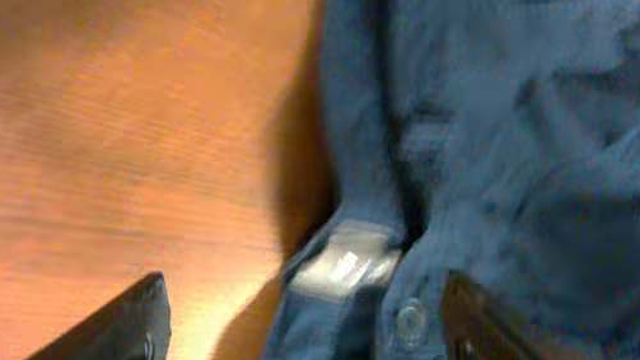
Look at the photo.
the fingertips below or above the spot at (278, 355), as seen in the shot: above
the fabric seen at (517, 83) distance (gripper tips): 20 centimeters
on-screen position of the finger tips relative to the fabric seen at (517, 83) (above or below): below
